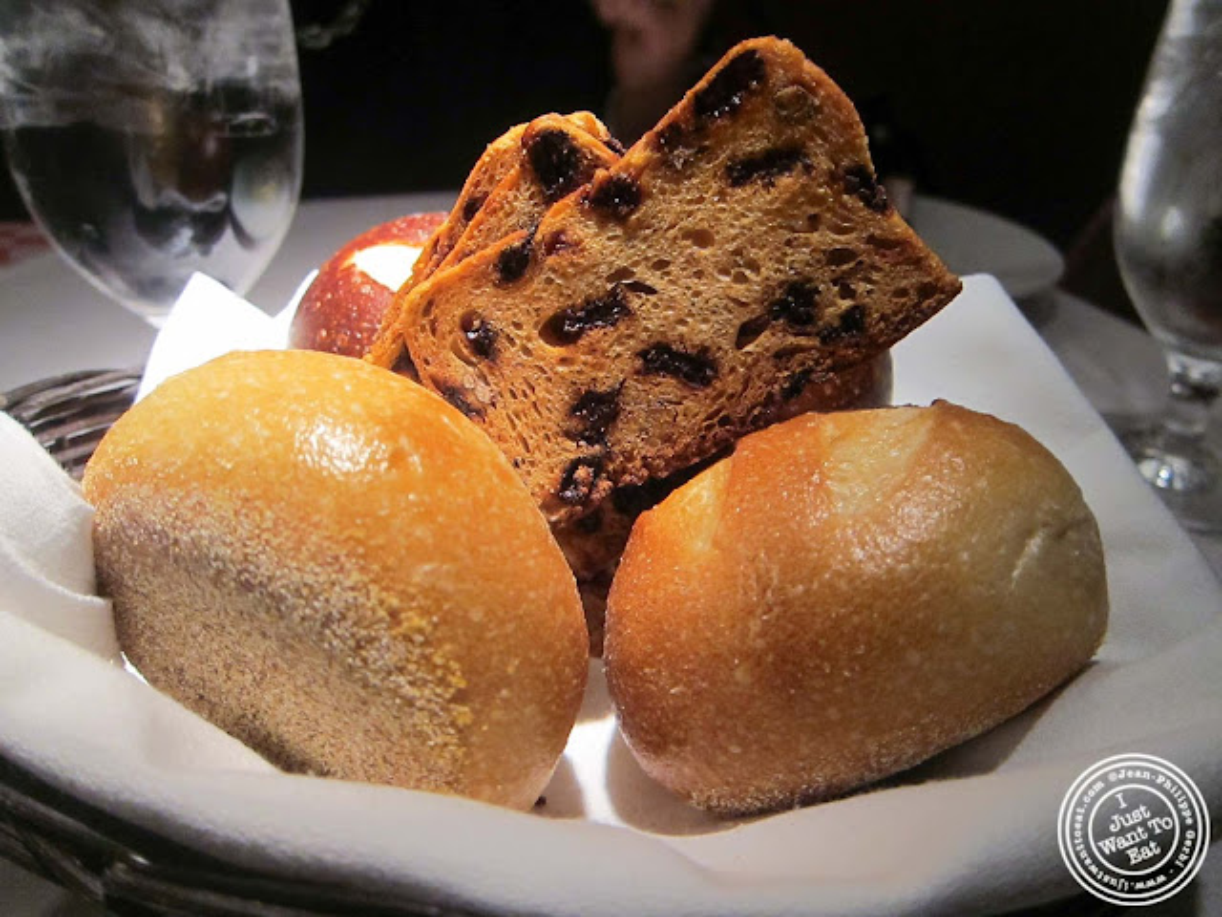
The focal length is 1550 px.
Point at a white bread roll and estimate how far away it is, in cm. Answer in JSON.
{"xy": [850, 602], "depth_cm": 26.0}
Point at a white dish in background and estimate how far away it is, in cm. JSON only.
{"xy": [988, 245], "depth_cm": 55.9}
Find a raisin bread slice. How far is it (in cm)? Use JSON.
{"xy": [682, 285], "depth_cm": 30.4}
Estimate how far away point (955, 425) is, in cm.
28.1
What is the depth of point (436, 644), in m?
0.251
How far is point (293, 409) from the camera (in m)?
0.261
